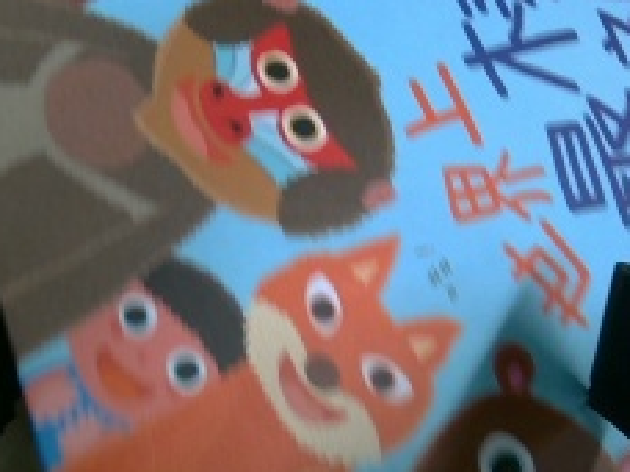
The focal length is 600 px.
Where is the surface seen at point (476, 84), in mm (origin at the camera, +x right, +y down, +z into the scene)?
(28, -26, 107)

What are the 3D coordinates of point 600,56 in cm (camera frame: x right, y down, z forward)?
(5.5, -3.5, 12.3)

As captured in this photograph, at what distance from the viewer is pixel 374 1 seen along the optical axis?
106mm

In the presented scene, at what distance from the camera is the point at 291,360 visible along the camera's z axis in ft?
0.268

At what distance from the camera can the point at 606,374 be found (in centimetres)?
9.1

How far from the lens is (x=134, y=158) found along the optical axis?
3.28 inches

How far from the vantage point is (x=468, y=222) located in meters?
0.098

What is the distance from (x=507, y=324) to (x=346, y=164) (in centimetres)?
3.4

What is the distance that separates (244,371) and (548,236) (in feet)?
0.182

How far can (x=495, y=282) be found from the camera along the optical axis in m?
0.096

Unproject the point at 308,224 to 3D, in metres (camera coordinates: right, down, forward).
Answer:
(-0.001, -0.002, 0.089)

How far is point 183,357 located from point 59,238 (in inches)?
0.90

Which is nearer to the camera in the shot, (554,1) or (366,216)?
(366,216)

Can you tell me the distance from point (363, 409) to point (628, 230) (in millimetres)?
59

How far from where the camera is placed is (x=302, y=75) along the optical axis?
9.6cm

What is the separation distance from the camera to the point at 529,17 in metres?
0.119

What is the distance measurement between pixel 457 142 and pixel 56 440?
0.075 meters

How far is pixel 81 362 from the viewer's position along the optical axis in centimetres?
7.3

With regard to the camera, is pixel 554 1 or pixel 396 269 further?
pixel 554 1

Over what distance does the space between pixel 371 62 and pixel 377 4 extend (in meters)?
0.012

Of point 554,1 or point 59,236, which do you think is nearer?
point 59,236
